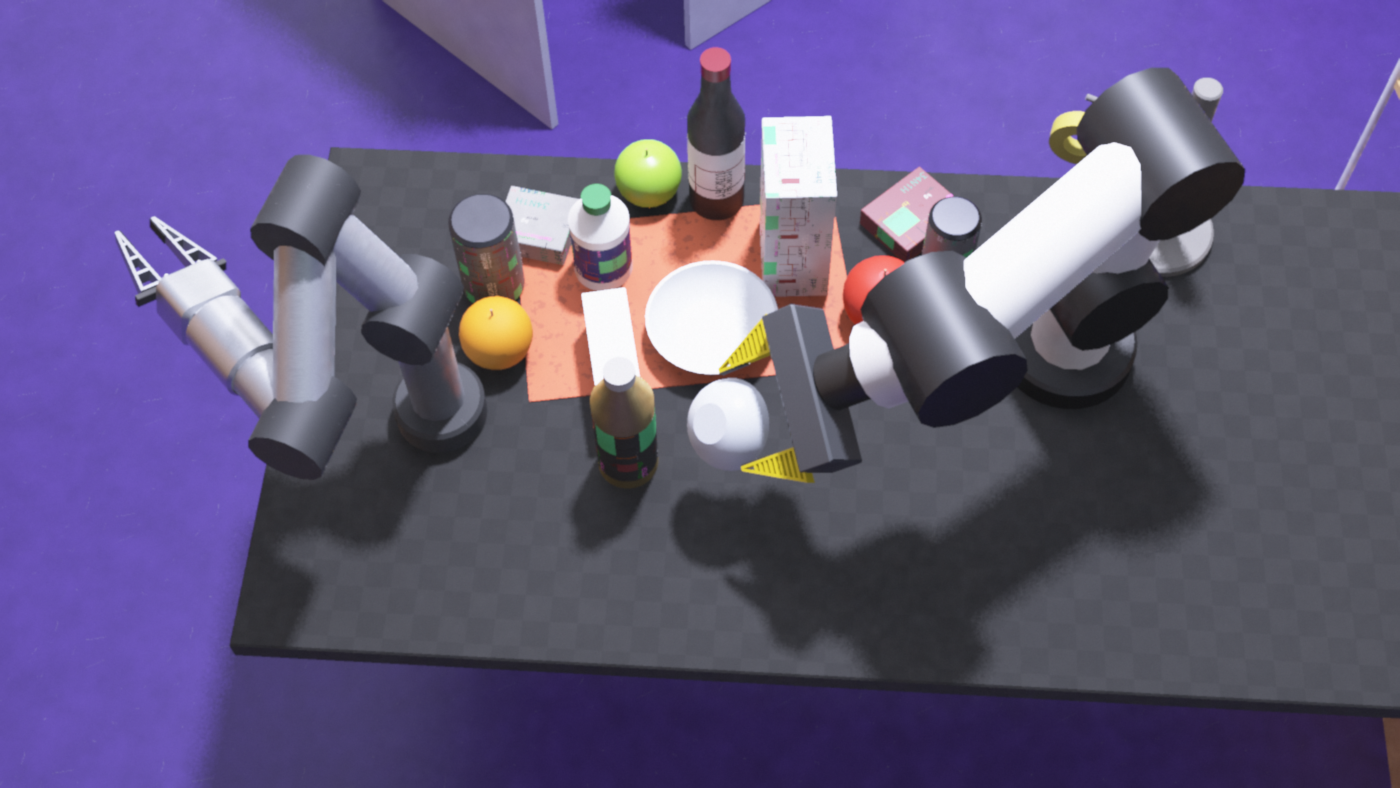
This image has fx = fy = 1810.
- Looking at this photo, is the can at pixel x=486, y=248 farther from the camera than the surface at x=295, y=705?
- No
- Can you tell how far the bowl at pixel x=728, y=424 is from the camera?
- 1.67 m
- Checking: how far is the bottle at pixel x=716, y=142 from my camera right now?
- 1.84 m
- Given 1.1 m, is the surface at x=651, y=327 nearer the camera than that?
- No
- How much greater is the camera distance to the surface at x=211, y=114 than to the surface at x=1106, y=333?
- 1.12 m
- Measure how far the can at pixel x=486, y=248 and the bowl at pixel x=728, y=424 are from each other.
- 0.32 m
